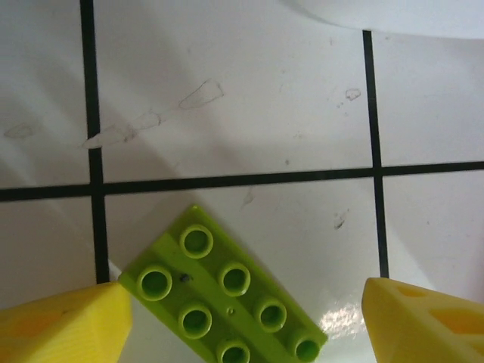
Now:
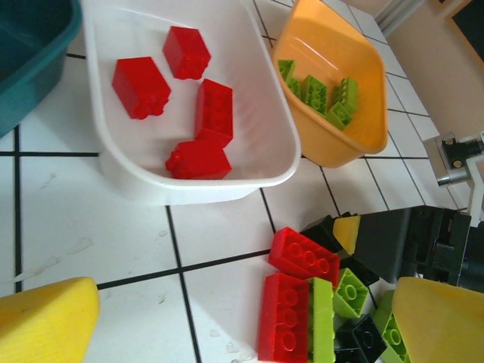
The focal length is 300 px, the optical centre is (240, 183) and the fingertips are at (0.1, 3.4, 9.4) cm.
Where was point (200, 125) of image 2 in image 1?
out of view
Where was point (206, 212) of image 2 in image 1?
[441, 60]
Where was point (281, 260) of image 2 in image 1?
out of view
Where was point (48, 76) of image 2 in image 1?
out of view
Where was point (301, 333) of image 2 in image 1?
out of view
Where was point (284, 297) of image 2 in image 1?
out of view
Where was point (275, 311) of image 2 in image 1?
out of view
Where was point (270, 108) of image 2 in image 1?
out of view
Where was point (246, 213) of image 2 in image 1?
out of view
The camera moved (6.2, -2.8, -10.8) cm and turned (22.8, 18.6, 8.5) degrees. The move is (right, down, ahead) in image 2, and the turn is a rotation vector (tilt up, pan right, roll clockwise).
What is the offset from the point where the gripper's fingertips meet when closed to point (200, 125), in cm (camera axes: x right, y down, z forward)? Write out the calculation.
Match in image 1: out of view, so can't triangulate
Depth by eye ≈ 27.3 cm
Right of the camera = (x - centre x) * depth / focal length = (200 - 240) * 27.3 / 300 = -3.6 cm
Down from the camera = (y - centre y) * depth / focal length = (125 - 183) * 27.3 / 300 = -5.3 cm
From the fingertips = (right, down, depth) - fingertips = (-3.6, -5.3, 27.3) - (0.1, 3.4, 9.4) = (-3.7, -8.7, 17.9) cm
Between the fingers? no
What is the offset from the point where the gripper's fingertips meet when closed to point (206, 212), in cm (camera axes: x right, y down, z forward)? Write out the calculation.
Match in image 1: (441, 60)
Lens distortion: small
With the camera's turn undone = (441, 60) rotated by (-22.8, -18.6, -8.5) degrees = (304, 177)
Shift in x = 304 - 206 = 98 px
Pixels from centre = 304 - 240 = 64 px
Depth = (focal length * move right - pixels from centre * move ahead) / shift = (300 * 6.2 - 64 * (-10.8)) / 98 = (1860 - (-691.2)) / 98 = 2551.2 / 98 = 26.0 cm
Right of the camera = (x - centre x) * depth / focal length = (206 - 240) * 26.0 / 300 = -2.9 cm
Down from the camera = (y - centre y) * depth / focal length = (212 - 183) * 26.0 / 300 = 2.5 cm
From the fingertips = (right, down, depth) - fingertips = (-2.9, 2.5, 26.0) - (0.1, 3.4, 9.4) = (-3.0, -0.9, 16.6) cm
Between the fingers? no
